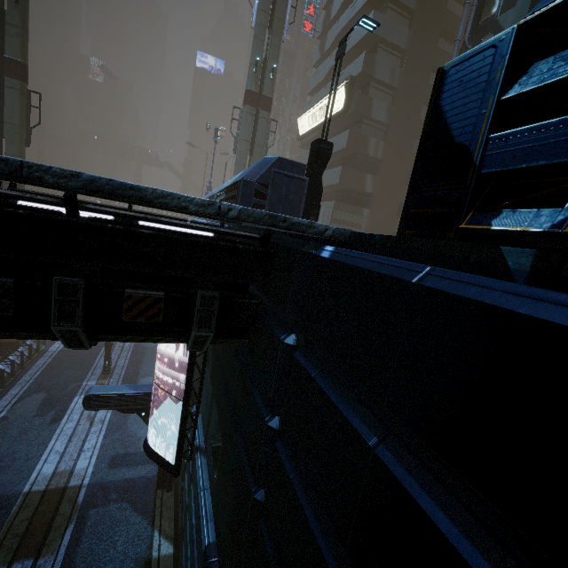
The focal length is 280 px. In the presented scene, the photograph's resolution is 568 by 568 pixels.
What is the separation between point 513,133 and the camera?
1.49 meters

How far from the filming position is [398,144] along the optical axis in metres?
26.1

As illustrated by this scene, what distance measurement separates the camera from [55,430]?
48.2 ft

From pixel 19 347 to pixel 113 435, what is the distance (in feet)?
38.4

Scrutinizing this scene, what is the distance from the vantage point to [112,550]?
33.1 ft

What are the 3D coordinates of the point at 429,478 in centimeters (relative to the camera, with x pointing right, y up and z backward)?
(68, -91, -132)

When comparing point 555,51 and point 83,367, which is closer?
point 555,51

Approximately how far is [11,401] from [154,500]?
434 inches

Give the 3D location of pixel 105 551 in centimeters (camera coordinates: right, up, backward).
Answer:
(-631, -944, -1002)

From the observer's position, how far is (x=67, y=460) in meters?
13.2

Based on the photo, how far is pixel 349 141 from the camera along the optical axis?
24.4m

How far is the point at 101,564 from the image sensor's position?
9656mm

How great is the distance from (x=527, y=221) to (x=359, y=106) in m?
27.5

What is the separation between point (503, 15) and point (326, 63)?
2145cm

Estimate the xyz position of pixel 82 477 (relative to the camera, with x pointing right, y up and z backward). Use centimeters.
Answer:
(-888, -853, -1255)

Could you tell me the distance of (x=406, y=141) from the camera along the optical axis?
2636cm

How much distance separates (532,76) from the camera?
1.46m

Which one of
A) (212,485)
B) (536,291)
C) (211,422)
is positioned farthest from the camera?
(211,422)

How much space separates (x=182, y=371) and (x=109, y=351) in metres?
13.2

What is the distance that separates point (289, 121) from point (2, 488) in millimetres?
53666

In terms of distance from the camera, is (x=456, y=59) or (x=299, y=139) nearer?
(x=456, y=59)

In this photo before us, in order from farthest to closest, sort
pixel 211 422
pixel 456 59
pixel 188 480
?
pixel 188 480 > pixel 211 422 > pixel 456 59
